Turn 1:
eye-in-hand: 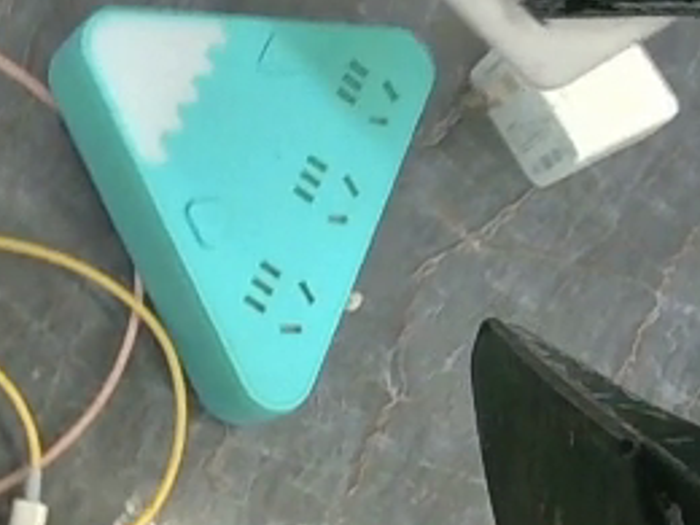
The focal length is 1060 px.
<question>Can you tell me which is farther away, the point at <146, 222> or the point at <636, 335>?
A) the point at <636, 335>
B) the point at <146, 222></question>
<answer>A)</answer>
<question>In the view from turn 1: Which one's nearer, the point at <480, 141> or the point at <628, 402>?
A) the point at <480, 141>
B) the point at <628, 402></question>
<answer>B)</answer>
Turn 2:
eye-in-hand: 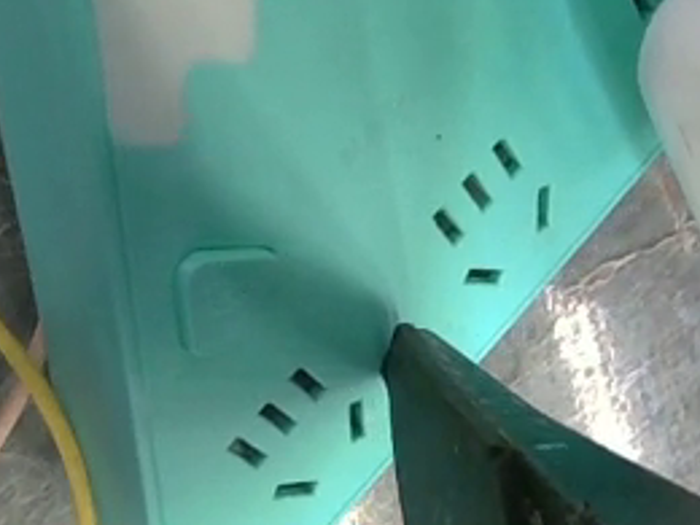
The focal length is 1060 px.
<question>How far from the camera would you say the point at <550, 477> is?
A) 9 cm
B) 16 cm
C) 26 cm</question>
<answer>A)</answer>
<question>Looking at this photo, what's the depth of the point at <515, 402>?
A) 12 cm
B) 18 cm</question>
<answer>A)</answer>
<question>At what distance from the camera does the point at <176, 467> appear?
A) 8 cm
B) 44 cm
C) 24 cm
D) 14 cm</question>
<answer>D)</answer>
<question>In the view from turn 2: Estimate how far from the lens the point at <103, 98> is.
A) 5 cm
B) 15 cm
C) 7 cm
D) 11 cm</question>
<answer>D)</answer>
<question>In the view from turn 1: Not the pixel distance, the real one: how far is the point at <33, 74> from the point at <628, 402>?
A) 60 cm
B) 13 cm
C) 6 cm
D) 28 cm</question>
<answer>D)</answer>
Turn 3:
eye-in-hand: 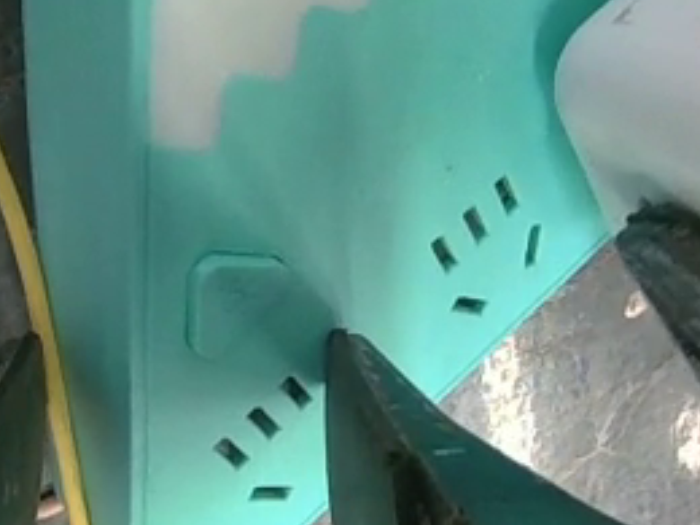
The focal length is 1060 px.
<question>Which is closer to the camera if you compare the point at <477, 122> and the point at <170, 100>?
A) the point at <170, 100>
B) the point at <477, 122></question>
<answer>A)</answer>
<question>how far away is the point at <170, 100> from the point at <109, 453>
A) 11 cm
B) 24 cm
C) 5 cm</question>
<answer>C)</answer>
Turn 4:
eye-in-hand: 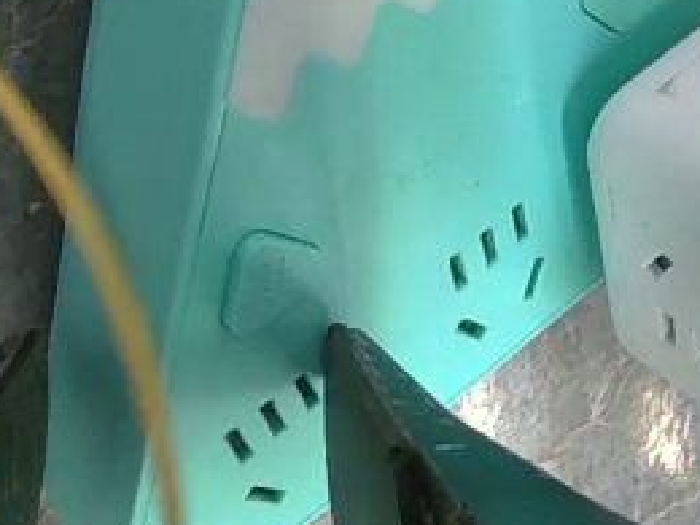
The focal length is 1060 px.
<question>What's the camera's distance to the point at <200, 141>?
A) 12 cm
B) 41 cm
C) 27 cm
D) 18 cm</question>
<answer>A)</answer>
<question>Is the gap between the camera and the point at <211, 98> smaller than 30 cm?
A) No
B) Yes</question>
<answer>B)</answer>
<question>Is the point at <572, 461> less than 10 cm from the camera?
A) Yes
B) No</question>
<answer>B)</answer>
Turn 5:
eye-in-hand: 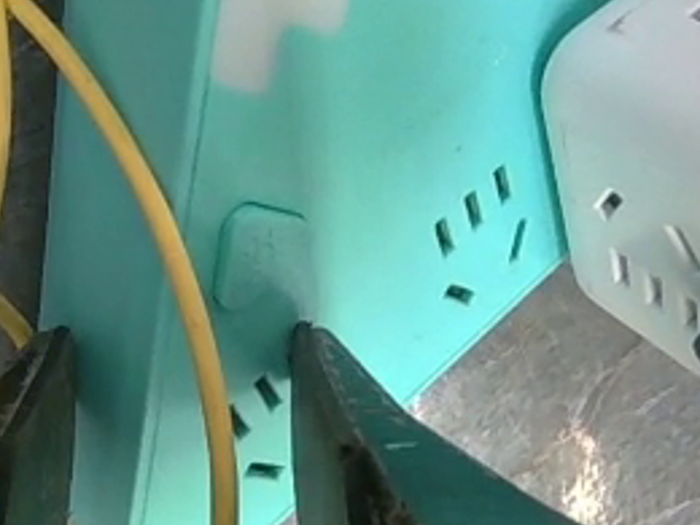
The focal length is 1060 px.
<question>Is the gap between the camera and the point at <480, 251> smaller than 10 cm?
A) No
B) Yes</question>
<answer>A)</answer>
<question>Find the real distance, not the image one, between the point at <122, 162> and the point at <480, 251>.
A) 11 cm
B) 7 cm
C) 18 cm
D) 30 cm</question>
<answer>B)</answer>
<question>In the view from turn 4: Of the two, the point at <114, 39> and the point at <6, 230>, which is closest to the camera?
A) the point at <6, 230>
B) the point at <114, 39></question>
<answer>B)</answer>
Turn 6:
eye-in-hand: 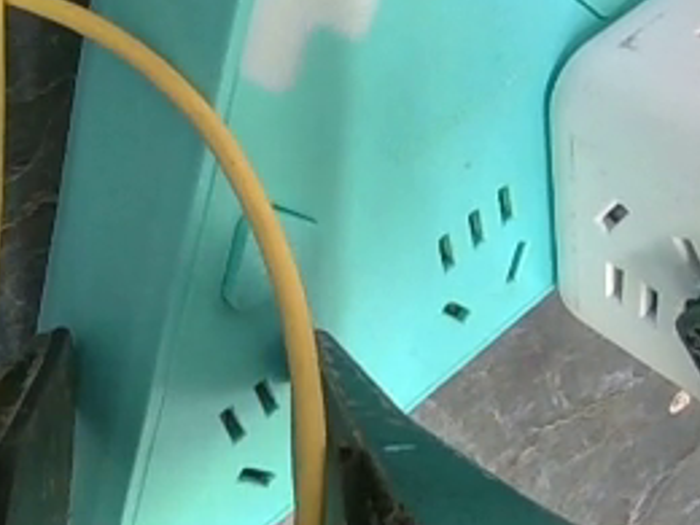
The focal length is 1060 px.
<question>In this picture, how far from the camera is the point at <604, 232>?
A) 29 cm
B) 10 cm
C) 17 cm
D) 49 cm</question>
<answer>C)</answer>
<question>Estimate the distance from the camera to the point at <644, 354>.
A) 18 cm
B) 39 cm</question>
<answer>A)</answer>
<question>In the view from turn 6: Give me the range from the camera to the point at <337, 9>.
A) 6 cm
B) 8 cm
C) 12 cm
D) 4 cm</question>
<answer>C)</answer>
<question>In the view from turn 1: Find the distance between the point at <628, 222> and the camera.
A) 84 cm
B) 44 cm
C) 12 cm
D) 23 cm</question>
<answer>B)</answer>
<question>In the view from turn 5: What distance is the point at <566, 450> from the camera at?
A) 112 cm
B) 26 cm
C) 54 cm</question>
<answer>B)</answer>
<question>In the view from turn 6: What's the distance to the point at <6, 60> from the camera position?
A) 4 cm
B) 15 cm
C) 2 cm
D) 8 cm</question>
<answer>B)</answer>
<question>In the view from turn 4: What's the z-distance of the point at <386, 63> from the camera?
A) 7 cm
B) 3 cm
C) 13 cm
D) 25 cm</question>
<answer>C)</answer>
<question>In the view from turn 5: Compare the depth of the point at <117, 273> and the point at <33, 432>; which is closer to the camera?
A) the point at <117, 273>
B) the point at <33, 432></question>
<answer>B)</answer>
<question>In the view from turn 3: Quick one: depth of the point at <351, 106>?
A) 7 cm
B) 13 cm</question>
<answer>B)</answer>
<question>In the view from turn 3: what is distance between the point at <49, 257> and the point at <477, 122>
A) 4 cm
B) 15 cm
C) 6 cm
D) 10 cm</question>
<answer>C)</answer>
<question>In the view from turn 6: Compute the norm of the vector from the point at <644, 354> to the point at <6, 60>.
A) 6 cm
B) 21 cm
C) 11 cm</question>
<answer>C)</answer>
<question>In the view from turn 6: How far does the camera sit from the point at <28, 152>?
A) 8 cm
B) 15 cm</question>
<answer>B)</answer>
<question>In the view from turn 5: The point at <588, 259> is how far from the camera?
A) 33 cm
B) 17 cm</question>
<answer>B)</answer>
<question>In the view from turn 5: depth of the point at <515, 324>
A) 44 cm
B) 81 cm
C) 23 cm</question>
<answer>C)</answer>
